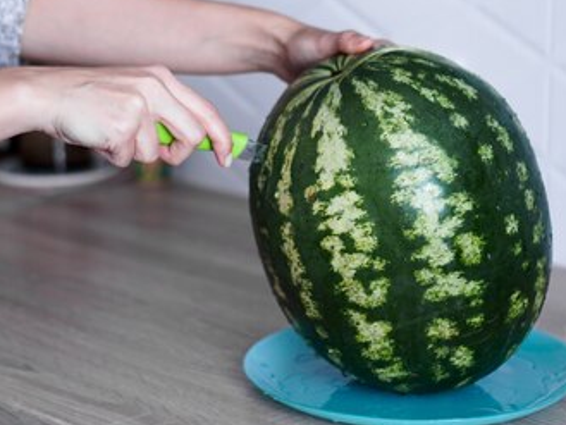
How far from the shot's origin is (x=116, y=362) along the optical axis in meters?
1.39

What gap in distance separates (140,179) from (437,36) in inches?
26.0

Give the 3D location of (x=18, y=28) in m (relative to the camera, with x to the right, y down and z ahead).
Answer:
(-0.29, -0.20, 1.43)

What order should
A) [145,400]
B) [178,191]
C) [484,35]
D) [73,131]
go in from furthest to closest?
[178,191], [484,35], [145,400], [73,131]

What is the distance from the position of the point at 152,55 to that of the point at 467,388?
524mm

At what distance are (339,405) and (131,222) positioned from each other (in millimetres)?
794

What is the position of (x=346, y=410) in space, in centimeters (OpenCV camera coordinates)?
(6, 18, 119)

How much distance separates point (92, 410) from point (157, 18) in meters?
0.46

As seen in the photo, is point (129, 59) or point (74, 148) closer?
point (129, 59)

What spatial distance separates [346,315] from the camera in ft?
3.77

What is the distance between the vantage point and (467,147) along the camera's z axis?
1124 millimetres

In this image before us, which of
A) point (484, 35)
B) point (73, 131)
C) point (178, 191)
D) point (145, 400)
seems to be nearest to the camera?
point (73, 131)

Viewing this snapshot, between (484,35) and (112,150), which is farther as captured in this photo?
(484,35)

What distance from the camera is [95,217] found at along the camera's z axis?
1970 millimetres

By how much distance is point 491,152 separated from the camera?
113 cm

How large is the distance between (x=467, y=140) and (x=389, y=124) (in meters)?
0.07

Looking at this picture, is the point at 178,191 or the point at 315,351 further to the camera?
the point at 178,191

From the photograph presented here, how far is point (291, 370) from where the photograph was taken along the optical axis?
1304 millimetres

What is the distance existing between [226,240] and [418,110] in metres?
0.74

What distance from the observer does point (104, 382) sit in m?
1.34

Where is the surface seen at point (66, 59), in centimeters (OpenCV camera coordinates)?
(-24, -17, 147)

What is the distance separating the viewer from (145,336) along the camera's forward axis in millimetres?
1470

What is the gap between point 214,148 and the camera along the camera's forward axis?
116 cm
